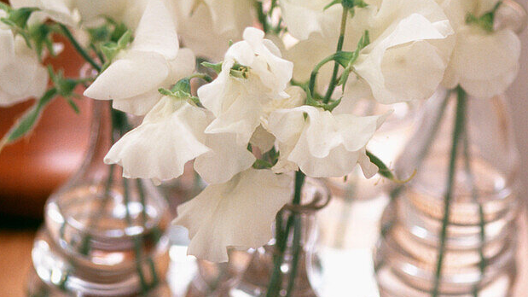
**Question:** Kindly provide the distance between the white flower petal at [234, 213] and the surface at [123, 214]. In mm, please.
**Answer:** roughly 111 mm

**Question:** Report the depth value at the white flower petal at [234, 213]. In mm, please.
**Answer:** roughly 447 mm

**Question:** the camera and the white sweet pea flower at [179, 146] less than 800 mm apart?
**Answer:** yes

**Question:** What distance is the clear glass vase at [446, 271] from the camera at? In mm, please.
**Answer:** roughly 581 mm

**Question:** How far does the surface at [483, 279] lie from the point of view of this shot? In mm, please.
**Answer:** roughly 589 mm

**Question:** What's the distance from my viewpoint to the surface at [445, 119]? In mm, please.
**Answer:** roughly 585 mm

